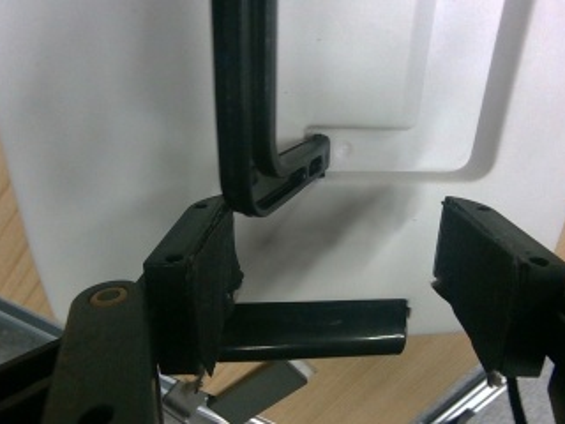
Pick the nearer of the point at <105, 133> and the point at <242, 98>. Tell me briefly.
It looks like the point at <242, 98> is nearer.

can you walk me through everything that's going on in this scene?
two dark gripper jaws reach in from the left and right sides, with a white molded panel behind them. a black bent bar with a slotted end comes down from the top, and a shiny dark bar lies across the lower middle. parts of a wooden surface and some metal framing show around the edges.

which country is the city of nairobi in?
nairobi is in kenya.

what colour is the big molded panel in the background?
it's white.

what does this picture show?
it's a close-up from a gripper's point of view, with its jaws open in front of a pale molded panel and a dark bent bar hanging in from above.

